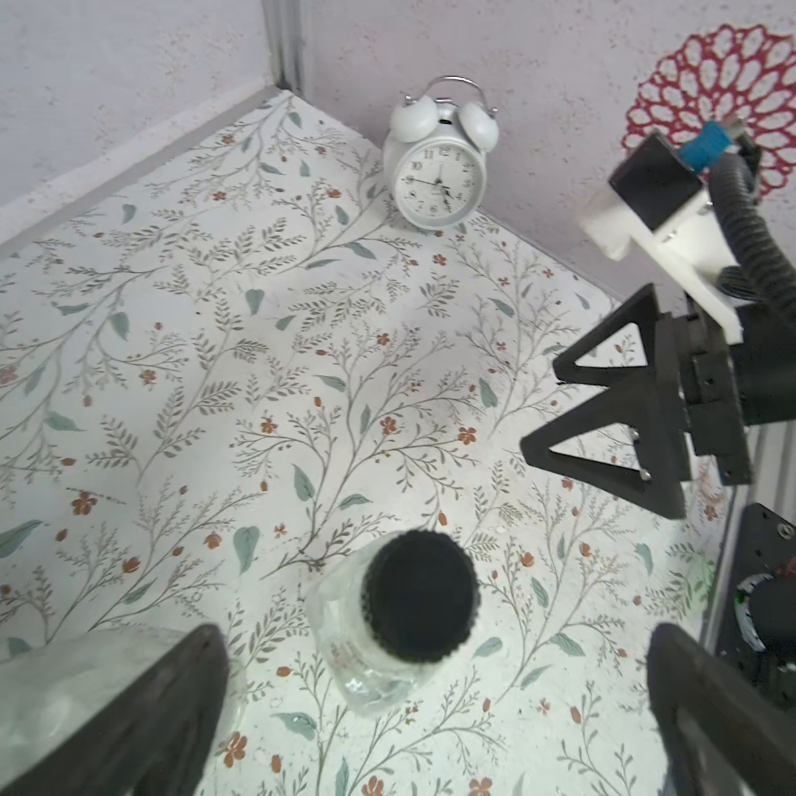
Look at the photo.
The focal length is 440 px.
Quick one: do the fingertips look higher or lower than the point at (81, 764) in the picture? The fingertips are higher in the picture.
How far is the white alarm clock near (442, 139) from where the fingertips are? Estimated at 0.442 meters.
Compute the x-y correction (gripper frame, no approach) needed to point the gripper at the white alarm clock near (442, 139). It's 0.002 meters to the left and 0.099 meters up in the gripper's frame.
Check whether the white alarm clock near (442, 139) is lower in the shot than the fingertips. No.
